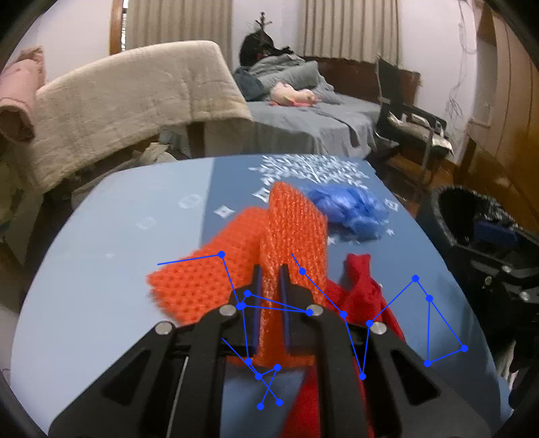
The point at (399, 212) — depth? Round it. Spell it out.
twenty-six centimetres
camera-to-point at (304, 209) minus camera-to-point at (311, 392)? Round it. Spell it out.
six centimetres
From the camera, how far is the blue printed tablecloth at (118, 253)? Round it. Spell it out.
nineteen centimetres
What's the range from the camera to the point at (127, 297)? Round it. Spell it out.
fifteen centimetres
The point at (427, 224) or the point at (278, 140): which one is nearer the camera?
the point at (427, 224)
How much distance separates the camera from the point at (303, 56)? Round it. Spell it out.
two hundred thirty-nine centimetres
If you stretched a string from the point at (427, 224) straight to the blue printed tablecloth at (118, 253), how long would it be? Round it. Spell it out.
forty-two centimetres
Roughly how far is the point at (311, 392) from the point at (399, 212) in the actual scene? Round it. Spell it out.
twenty-six centimetres
